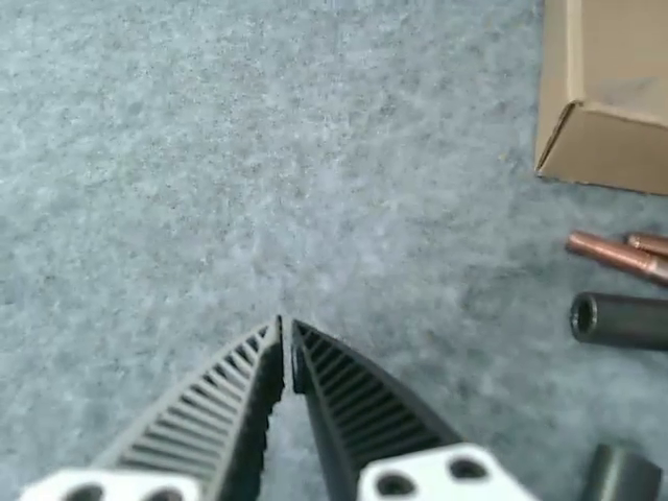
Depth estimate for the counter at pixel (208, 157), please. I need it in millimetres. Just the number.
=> 200
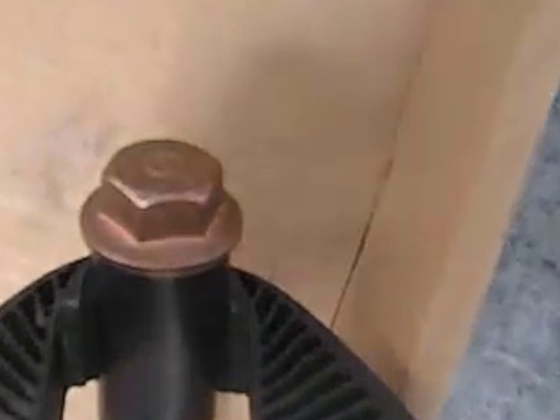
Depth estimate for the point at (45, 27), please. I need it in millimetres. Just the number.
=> 141
